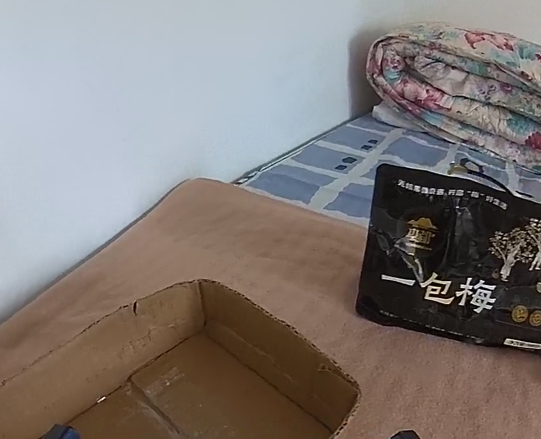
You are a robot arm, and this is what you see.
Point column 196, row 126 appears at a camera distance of 57 cm.
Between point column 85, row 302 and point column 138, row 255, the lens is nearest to point column 85, row 302.
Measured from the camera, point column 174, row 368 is 30 cm away.
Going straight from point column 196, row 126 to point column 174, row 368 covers 38 cm.
